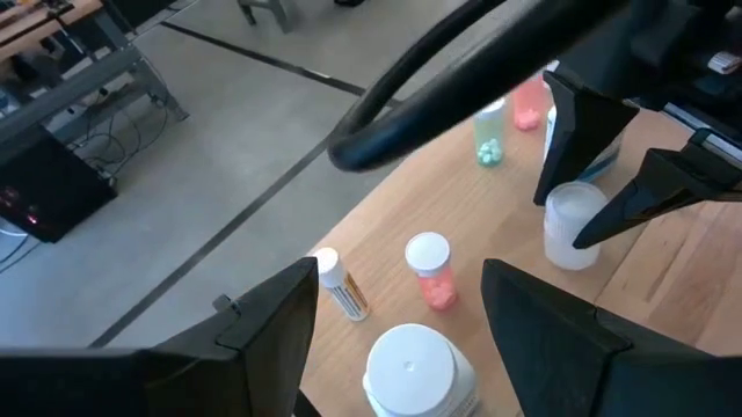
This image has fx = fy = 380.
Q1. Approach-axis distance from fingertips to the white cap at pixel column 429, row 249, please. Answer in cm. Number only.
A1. 10.5

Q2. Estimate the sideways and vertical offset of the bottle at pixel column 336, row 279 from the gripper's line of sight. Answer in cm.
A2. left: 3.3 / down: 6.2

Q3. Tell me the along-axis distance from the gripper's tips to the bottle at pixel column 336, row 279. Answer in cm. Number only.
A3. 10.5

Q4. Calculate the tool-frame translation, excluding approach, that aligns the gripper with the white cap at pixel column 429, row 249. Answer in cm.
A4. right: 2.3 / down: 4.2

